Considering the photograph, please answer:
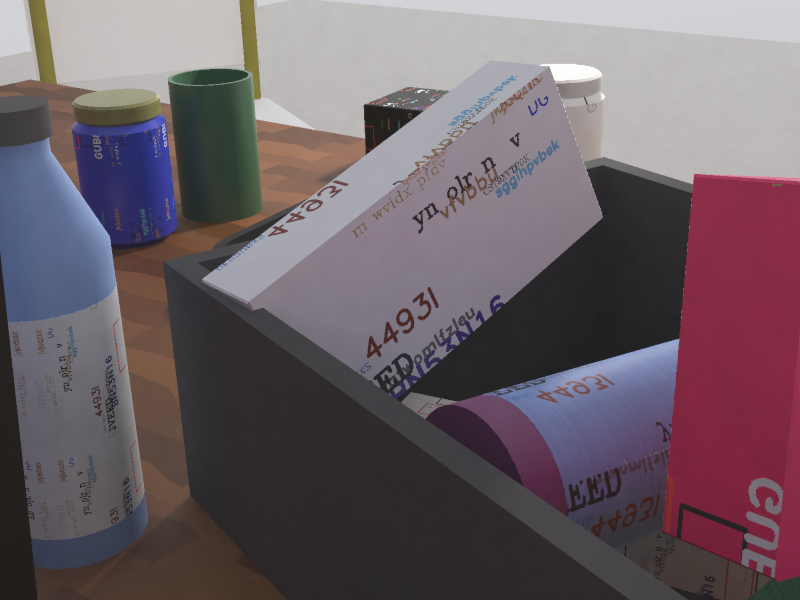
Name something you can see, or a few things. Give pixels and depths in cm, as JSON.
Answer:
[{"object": "bottle", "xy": [65, 353], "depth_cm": 45.1}, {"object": "mug", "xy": [216, 144], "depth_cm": 88.1}]

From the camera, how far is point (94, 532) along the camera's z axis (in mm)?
484

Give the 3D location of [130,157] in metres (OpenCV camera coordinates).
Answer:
(-0.197, -0.104, 0.824)

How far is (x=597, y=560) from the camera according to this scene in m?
0.28

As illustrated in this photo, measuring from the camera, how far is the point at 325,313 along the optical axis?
458 millimetres

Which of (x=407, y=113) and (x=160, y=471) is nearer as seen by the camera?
(x=160, y=471)

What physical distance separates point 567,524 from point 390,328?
0.19 meters

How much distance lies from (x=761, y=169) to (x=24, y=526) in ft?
10.23

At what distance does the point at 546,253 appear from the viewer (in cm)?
52.5

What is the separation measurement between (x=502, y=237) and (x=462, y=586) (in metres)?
0.21

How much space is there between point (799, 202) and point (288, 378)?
0.20 m

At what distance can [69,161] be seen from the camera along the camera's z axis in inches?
42.73

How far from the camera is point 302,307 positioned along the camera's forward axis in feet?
1.48

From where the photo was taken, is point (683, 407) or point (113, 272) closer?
point (683, 407)

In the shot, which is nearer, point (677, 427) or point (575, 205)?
point (677, 427)

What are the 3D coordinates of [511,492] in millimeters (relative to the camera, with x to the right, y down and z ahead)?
(31, 54, 315)

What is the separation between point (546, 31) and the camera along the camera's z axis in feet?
17.77

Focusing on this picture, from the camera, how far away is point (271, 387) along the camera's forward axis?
1.387 ft
